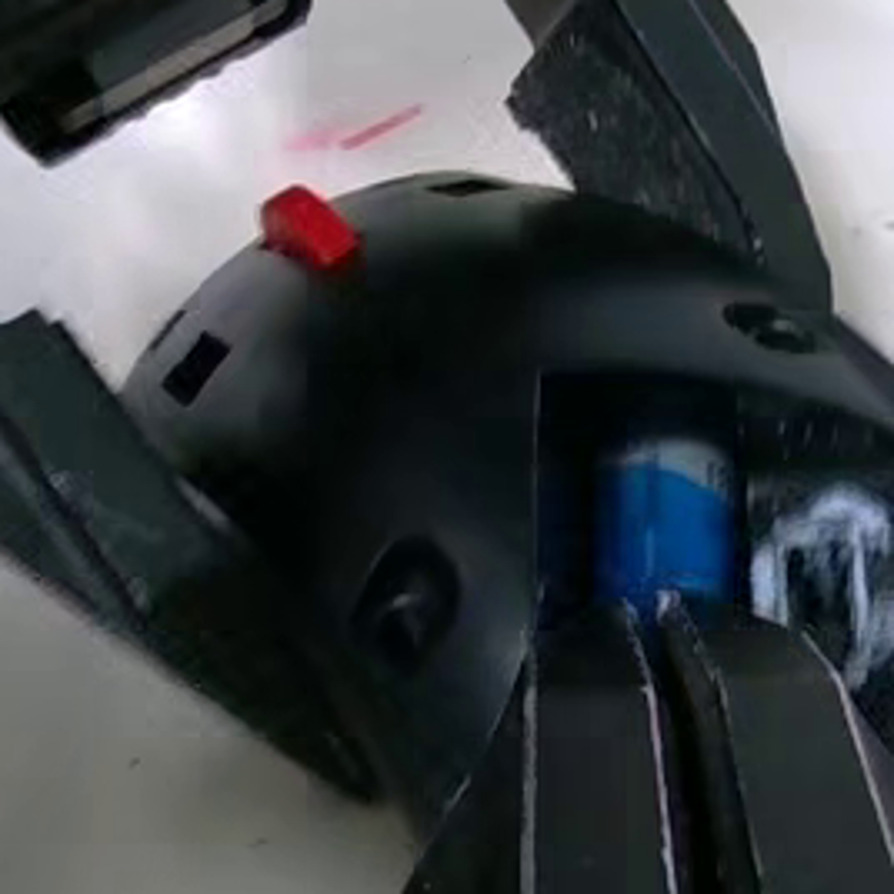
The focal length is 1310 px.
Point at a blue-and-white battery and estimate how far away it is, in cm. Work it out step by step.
Pixel: (665, 492)
Endpoints: (598, 523), (732, 523)
Size in the image = 732 - 598 = 134 px
Real size ≈ 1.1 cm
Depth = focal length * real size / size in the image = 1310 * 1.1 / 134 = 10.8 cm
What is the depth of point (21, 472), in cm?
10.4
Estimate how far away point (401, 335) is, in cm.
11.5
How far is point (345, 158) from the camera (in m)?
0.183
